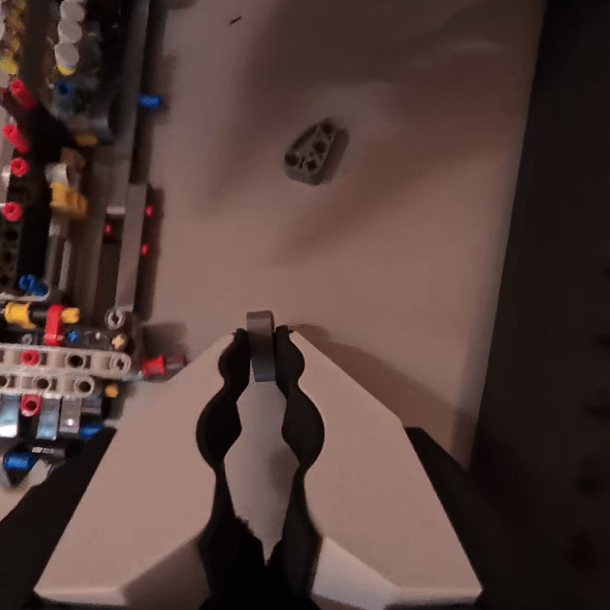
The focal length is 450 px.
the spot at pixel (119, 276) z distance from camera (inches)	6.7
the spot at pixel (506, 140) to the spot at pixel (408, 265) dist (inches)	2.3
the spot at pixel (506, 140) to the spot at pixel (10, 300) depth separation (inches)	1.3
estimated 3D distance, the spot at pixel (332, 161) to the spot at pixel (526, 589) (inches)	6.4
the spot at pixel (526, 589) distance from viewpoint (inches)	2.4
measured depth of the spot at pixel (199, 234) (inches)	7.2
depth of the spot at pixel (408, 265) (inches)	6.9
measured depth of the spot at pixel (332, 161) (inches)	7.5
